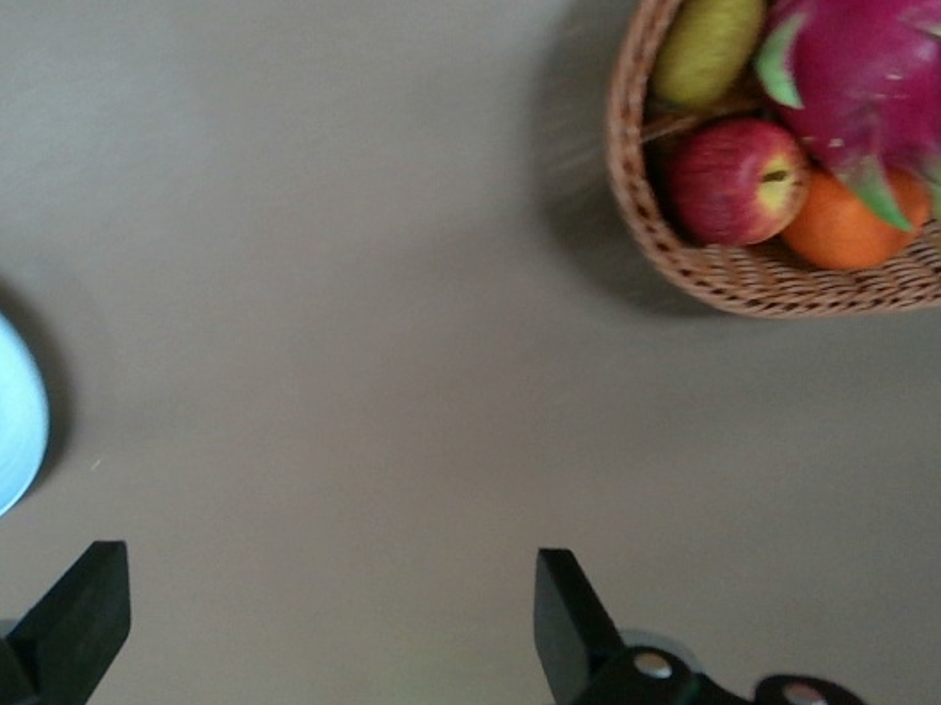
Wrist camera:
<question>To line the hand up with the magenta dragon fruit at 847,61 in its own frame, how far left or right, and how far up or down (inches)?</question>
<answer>Shift 9.3 in to the right and 6.9 in up.</answer>
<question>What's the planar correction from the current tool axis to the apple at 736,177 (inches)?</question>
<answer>The alignment correction needed for the apple at 736,177 in the end effector's frame is 7.8 in to the right and 4.8 in up.</answer>
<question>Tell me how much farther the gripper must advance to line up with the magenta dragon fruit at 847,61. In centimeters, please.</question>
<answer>Roughly 18.0 cm.</answer>
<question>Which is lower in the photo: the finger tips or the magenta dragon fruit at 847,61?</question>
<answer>The finger tips are lower in the photo.</answer>
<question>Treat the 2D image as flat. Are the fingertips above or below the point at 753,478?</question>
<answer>The fingertips appear below the point at 753,478 in the 2D image.</answer>
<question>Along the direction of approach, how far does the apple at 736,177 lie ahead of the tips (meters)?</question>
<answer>0.208 m ahead.</answer>
